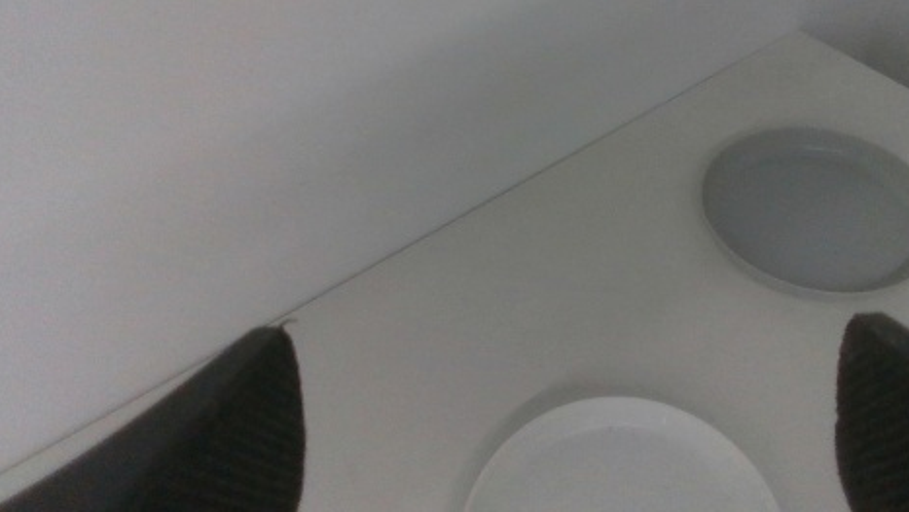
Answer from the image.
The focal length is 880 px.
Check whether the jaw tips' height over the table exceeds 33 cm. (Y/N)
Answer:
Y
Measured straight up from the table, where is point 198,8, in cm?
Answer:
29.8 cm
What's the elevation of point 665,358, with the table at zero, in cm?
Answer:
0.0 cm
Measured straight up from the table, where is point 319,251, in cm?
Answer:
6.7 cm
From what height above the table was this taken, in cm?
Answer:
55.2 cm
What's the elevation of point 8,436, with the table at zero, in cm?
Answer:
6.4 cm
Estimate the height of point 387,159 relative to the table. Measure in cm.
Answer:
12.0 cm
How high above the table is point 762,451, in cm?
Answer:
0.0 cm
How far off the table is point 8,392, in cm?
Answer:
9.9 cm
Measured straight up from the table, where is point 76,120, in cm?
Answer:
26.2 cm
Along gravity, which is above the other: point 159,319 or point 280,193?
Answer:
point 280,193
